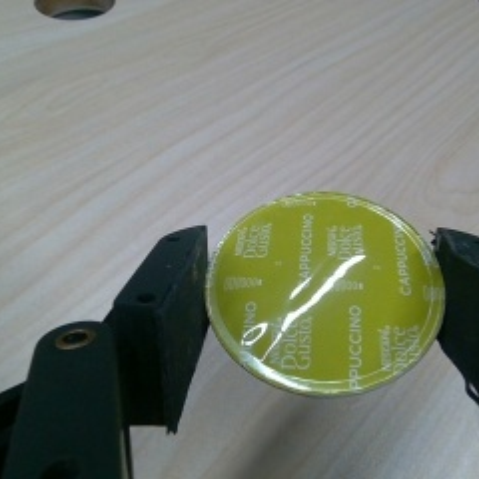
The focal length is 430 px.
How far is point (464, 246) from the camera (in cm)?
8.7
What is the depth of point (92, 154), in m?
0.203
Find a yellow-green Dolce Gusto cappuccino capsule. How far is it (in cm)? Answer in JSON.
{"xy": [326, 286], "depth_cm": 8.2}
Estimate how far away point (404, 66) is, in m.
0.277
